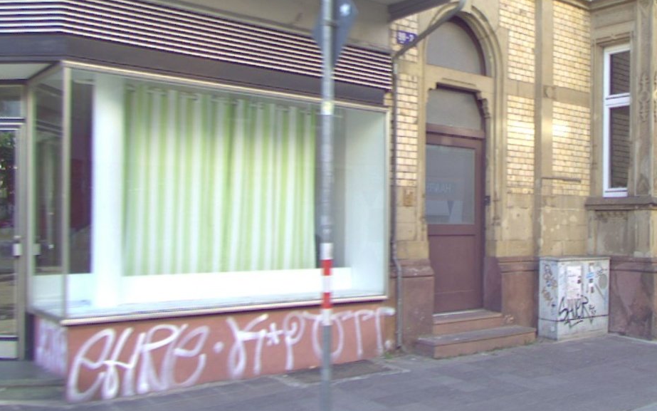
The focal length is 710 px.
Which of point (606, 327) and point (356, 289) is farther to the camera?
point (606, 327)

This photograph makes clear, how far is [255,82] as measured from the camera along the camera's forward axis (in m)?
6.73

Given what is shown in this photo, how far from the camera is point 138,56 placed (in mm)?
6227

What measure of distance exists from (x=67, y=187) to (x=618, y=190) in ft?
24.1

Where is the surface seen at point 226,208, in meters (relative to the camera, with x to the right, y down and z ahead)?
(-1.02, 0.03, 7.37)

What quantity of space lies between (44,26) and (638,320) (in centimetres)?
767

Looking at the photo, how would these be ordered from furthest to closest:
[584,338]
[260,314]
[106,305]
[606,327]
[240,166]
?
[606,327]
[584,338]
[240,166]
[260,314]
[106,305]

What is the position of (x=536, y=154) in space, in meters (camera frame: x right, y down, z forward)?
(2.82, -0.66, 9.36)

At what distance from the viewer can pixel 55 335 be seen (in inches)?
244

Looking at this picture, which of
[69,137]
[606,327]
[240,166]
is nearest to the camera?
[69,137]

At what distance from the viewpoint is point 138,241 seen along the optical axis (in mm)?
6890

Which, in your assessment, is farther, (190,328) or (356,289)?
(356,289)

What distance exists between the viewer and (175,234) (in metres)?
7.07

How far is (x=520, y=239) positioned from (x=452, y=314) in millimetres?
1549

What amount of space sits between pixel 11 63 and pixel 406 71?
13.1 ft

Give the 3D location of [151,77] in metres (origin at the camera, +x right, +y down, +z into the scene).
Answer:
(-1.51, -1.06, 6.30)

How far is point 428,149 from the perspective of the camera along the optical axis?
861 centimetres

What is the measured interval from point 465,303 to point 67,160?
5.09m

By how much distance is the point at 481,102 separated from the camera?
9.12m

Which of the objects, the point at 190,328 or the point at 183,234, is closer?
the point at 190,328

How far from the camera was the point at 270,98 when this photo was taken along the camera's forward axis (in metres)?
7.90

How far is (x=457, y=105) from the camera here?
32.2 feet

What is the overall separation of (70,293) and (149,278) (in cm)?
76
